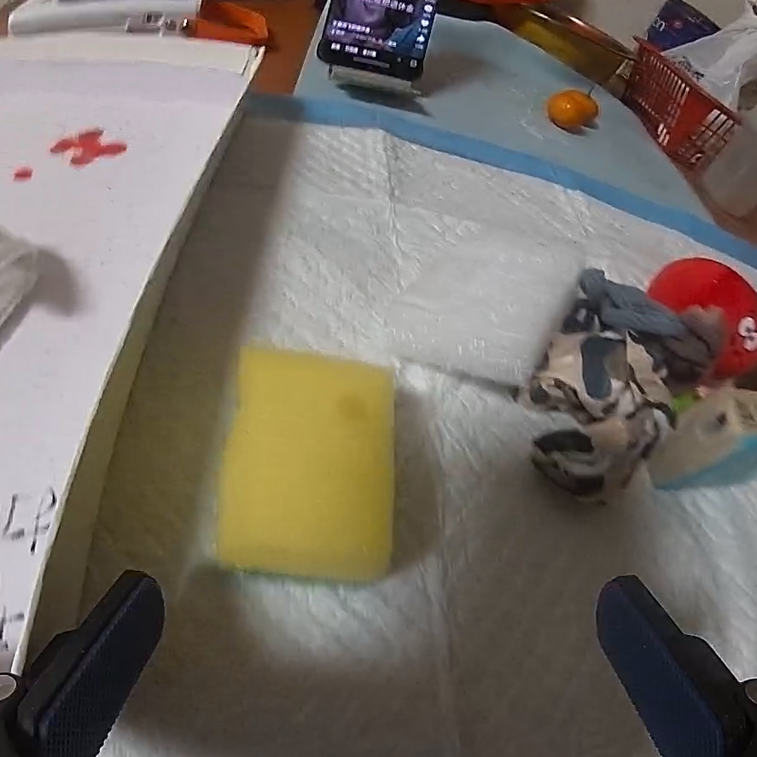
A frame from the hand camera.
9 cm of clearance, enough for the yellow sponge? Write 1 for yes and 0 for no.
Answer: 1
What's the z-distance of the red basket from the camera? Round it.
Answer: 43 cm
Find the distance between the yellow sponge and the camera. Round it.
Answer: 13 cm
